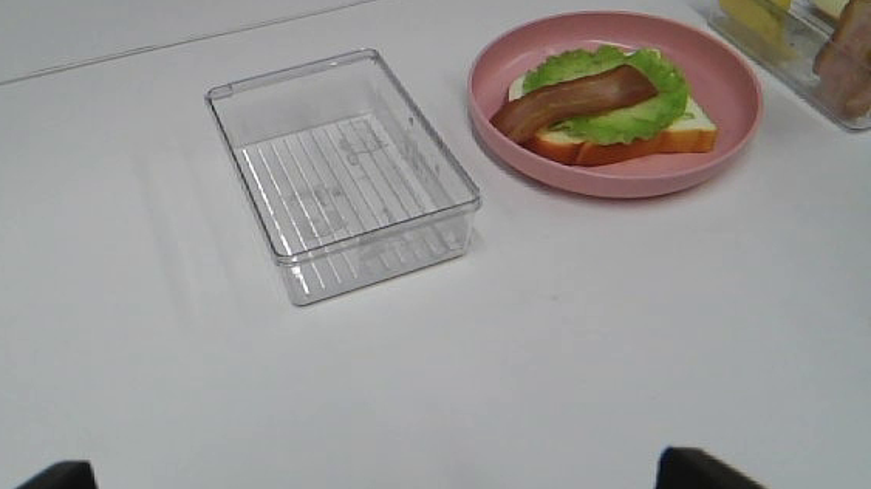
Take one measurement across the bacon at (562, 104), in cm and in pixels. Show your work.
Actual size ~ 11.6 cm
Endpoints: (496, 127), (645, 76)
Apparent size = sqrt((645 - 496)**2 + (127 - 76)**2) = 157 px
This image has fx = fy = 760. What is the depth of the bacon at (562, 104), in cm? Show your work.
Depth = focal length * actual size / apparent size = 760 * 11.6 / 157 = 56.2 cm
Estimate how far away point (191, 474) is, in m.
0.401
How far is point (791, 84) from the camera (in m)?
0.602
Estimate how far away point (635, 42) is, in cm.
62.5
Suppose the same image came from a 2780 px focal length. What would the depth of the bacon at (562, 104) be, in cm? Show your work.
Depth = focal length * actual size / apparent size = 2780 * 11.6 / 157 = 205.4 cm
